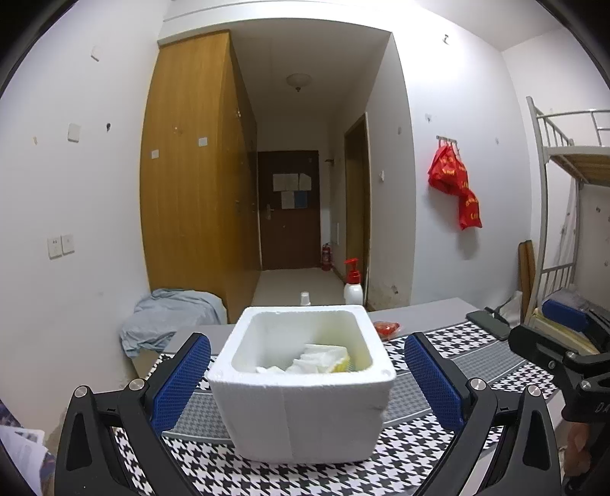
The image puts the surface at (193, 406) at a depth of 32 cm.
Of the surface at (117, 256) and the surface at (173, 275), the one sitting further away is the surface at (173, 275).
From the surface at (173, 275) to the surface at (193, 406) it is 133 cm.
